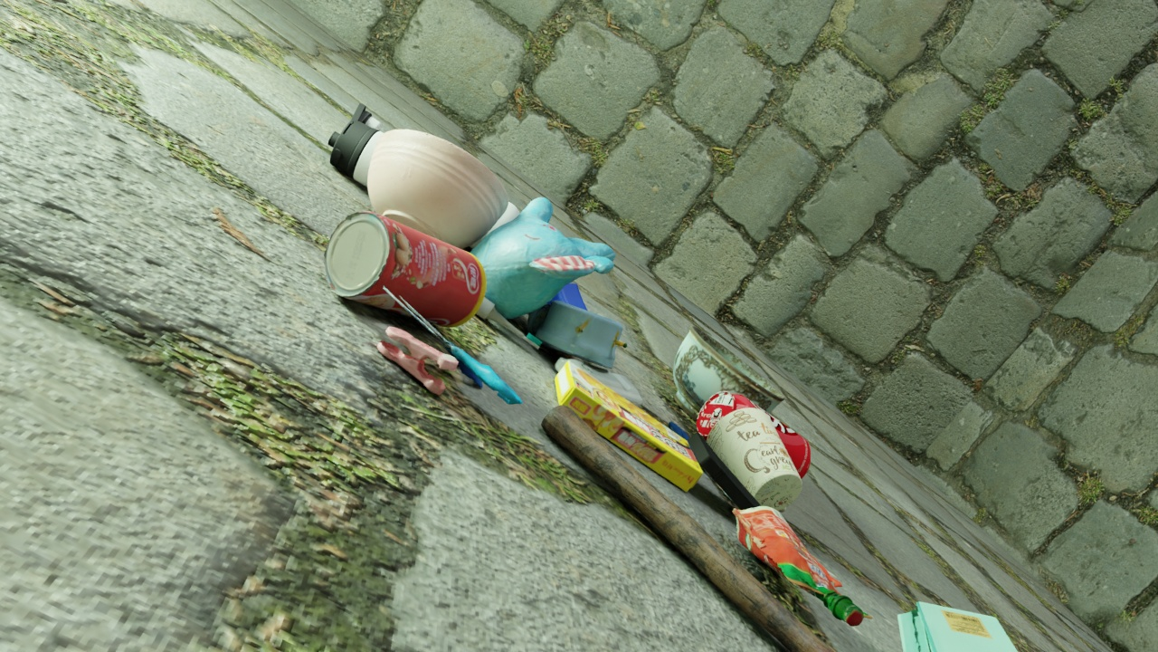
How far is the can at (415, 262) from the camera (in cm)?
65.0
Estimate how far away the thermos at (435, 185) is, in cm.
98.1
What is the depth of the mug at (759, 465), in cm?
93.8
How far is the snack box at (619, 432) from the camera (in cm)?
78.5
